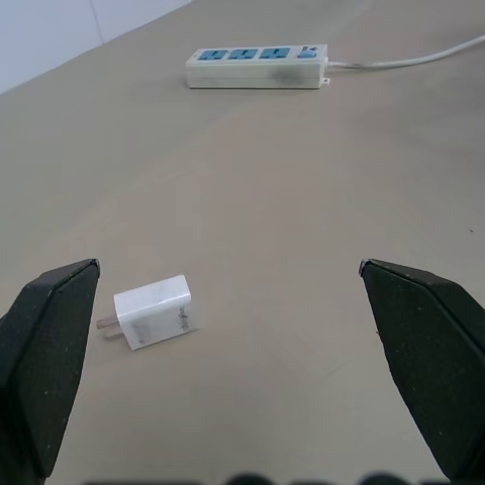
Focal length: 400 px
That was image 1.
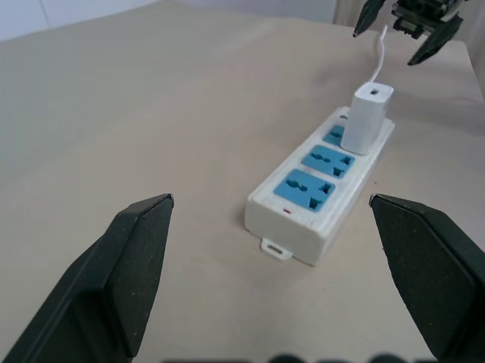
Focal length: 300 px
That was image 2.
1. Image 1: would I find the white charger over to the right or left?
Left.
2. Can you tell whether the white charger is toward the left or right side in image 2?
Right.
